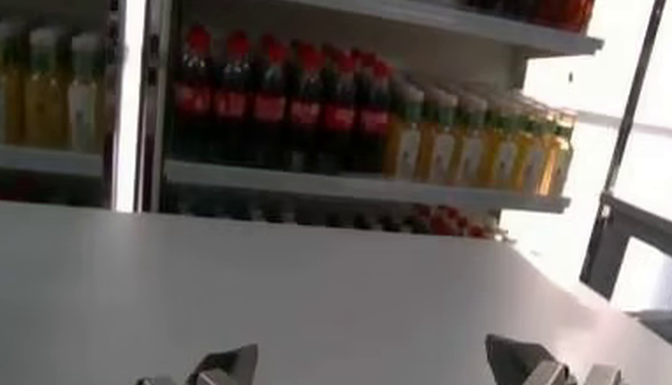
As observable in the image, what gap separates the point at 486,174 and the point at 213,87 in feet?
1.959

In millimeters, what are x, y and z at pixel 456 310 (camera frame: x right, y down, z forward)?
(103, 101, 490)

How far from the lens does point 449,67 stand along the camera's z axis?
61.42 inches

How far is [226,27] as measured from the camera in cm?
140.2

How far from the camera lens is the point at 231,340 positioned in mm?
389

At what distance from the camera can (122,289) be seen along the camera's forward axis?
1.429 feet

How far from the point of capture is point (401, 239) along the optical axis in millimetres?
645

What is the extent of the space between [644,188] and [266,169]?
5.269 ft

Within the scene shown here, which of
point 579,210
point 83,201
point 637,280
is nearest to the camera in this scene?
point 83,201

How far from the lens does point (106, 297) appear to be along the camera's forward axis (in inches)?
16.54

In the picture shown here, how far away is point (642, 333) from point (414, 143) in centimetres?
75.5

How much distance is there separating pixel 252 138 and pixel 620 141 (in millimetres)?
750

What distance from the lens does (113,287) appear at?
17.19 inches

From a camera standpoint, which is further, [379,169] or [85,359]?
[379,169]

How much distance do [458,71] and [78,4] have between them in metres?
0.930

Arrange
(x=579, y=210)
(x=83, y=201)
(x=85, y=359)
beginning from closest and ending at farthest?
(x=85, y=359), (x=83, y=201), (x=579, y=210)

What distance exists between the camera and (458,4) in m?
1.206

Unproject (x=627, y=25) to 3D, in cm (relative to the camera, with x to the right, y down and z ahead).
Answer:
(91.5, -52.3, 182.0)

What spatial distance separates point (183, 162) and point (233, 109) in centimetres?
13.7

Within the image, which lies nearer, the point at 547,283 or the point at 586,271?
the point at 547,283

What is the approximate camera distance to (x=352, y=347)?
1.328 ft

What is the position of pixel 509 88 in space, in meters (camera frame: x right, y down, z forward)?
(0.478, -0.284, 1.605)
